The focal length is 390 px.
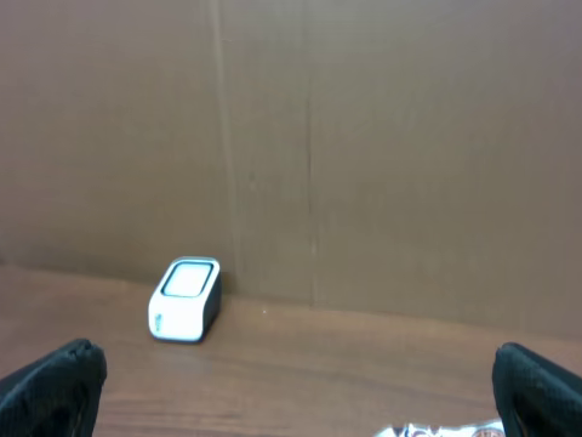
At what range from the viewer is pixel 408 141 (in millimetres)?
555

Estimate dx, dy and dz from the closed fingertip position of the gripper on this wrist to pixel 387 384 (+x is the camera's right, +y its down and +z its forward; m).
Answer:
(0.126, 0.187, 0.427)

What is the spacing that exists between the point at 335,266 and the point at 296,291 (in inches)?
3.66

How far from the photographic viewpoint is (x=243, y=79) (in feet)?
1.957

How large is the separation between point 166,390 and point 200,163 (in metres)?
0.354

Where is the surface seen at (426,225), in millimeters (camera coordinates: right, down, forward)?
(206, 10, 591)

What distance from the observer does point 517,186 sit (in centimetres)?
53.2

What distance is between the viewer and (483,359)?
551 mm

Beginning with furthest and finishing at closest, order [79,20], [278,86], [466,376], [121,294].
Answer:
[121,294]
[79,20]
[278,86]
[466,376]

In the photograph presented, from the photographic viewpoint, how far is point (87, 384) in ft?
0.300

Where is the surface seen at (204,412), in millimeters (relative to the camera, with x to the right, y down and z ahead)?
(-109, 244, 499)

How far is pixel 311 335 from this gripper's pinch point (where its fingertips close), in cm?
55.3

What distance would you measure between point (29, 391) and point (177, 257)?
0.718 m

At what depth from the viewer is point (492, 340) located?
1.928 ft

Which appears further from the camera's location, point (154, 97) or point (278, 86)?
point (154, 97)

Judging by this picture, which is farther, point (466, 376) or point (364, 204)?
point (364, 204)

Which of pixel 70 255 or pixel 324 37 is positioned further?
pixel 70 255

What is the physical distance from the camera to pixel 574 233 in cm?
53.1

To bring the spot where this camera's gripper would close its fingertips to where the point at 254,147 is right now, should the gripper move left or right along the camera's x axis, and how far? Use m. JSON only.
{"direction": "left", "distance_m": 0.062}

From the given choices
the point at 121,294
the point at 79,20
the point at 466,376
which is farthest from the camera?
the point at 121,294

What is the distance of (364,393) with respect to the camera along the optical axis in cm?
50.9

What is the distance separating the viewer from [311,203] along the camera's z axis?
636 mm

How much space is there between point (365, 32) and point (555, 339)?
53.3 cm

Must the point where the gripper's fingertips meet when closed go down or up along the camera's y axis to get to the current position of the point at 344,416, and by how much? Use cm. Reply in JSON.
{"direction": "down", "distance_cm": 20.8}

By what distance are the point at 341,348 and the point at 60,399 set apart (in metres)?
0.551

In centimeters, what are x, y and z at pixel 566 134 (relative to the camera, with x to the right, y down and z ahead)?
(35.7, -10.9, 49.1)

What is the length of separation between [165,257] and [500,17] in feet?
2.205
